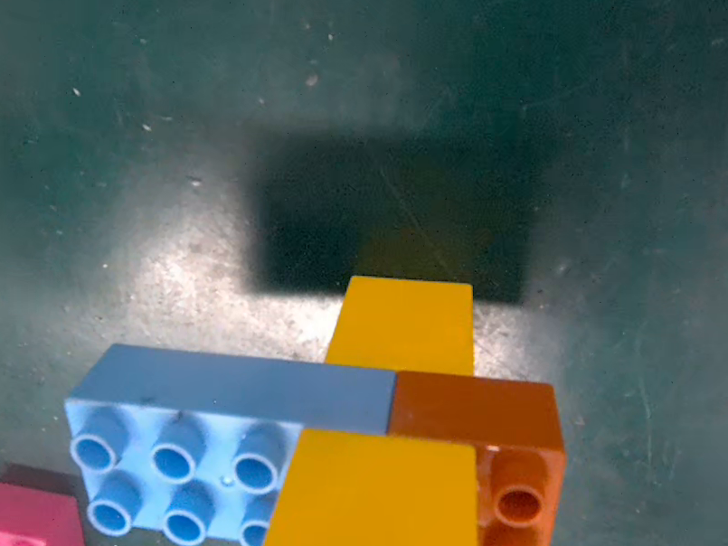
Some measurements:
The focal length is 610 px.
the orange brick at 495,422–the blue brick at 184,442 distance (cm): 5.4
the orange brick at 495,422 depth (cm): 10.4
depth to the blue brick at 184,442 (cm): 10.4
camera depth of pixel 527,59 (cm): 13.3
